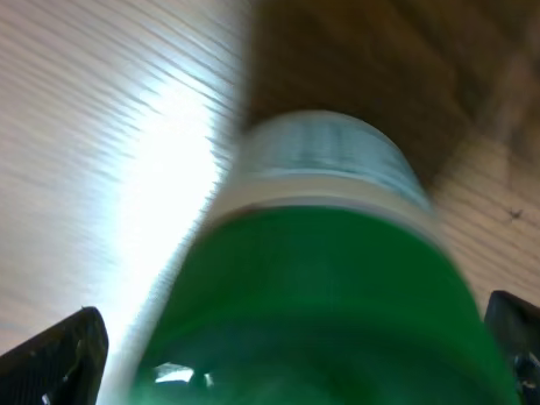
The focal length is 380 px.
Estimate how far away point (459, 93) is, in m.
0.114
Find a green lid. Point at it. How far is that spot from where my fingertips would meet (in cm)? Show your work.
Where the fingertips would meet: at (284, 332), depth ≈ 9.5 cm
Green lid: at (303, 275), depth ≈ 6.7 cm
Forward = object depth − fingertip depth = 6.7 − 9.5 = -2.8 cm
Right of the fingertips ≈ 0.3 cm
Down from the fingertips ≈ -2.0 cm
Total distance = √(forward² + right² + down²) = √((-2.8)² + 0.3² + (-2.0)²) = 3.5 cm
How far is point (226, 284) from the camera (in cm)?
6.9
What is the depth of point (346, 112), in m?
0.120
